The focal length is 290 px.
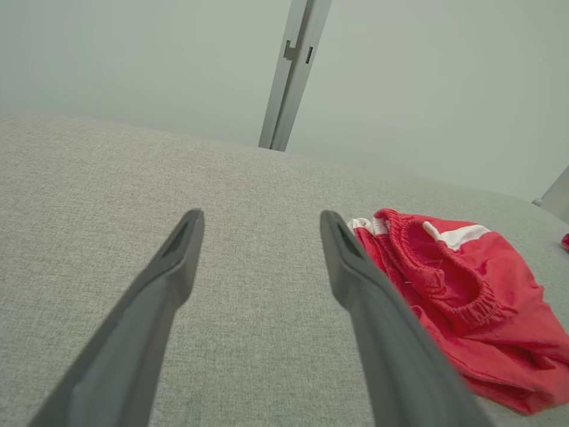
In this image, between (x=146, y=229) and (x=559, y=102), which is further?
(x=559, y=102)

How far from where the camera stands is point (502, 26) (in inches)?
27.29

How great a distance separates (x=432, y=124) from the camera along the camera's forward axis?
0.81m

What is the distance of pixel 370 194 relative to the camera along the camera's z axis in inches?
15.63

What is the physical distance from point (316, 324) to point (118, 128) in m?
0.36

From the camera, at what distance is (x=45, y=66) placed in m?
0.54

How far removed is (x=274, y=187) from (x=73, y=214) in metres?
0.21

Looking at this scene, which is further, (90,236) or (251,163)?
(251,163)

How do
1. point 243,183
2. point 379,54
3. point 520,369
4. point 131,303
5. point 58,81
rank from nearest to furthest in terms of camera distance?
point 131,303, point 520,369, point 243,183, point 58,81, point 379,54

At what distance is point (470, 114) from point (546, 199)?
0.52 metres

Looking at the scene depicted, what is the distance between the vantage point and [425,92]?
753 millimetres

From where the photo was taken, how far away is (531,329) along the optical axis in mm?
221

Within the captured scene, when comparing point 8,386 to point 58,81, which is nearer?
point 8,386

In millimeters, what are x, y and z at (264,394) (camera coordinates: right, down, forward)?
(-11, 106, 170)

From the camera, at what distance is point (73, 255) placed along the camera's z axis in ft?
0.64

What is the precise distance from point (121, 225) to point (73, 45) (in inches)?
21.77

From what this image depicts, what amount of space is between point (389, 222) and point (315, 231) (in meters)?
0.07

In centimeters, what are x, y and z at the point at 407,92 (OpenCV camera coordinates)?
(31.1, -30.6, 74.5)

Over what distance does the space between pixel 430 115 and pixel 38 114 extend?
862mm

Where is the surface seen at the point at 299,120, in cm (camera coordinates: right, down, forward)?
(3.8, -23.9, 73.5)

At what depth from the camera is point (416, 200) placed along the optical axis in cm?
41.8

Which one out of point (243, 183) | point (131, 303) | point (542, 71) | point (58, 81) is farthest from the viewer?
point (542, 71)

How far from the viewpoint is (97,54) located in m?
0.55
